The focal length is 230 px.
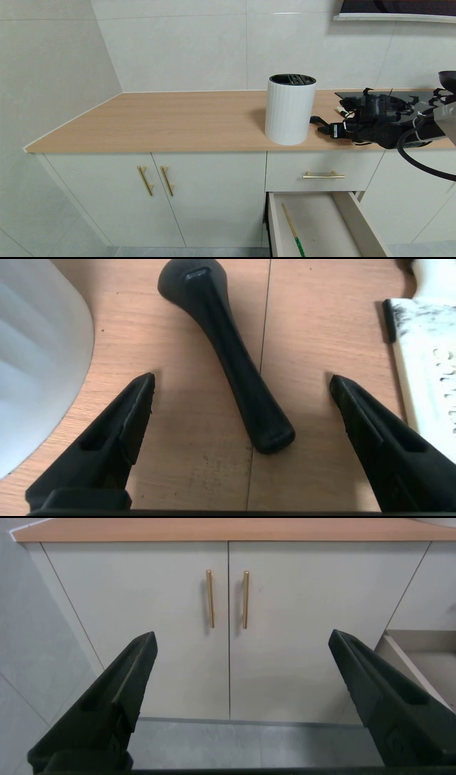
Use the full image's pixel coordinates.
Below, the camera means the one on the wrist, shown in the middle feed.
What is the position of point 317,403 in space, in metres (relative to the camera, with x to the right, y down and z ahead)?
(0.052, 0.009, 0.133)

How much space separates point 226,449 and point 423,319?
136 mm

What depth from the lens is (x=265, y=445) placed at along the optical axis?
0.12 meters

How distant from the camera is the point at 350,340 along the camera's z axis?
0.15 metres

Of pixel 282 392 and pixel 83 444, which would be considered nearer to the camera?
pixel 83 444

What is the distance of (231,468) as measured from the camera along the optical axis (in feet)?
0.39

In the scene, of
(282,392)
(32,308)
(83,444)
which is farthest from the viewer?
(282,392)

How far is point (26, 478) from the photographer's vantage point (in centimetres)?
11.7

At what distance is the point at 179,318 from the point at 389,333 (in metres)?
0.13

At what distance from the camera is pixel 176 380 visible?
0.14m

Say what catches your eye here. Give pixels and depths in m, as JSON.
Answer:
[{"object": "black handle", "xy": [213, 323], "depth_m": 0.135}]

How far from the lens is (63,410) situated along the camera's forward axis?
12.5 cm

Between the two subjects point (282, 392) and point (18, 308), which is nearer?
point (18, 308)

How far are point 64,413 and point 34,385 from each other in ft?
0.08

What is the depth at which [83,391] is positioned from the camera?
0.14 meters

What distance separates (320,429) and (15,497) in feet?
0.52

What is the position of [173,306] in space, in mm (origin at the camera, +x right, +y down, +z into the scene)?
(-36, -56, 158)

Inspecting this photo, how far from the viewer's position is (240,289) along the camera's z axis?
162mm
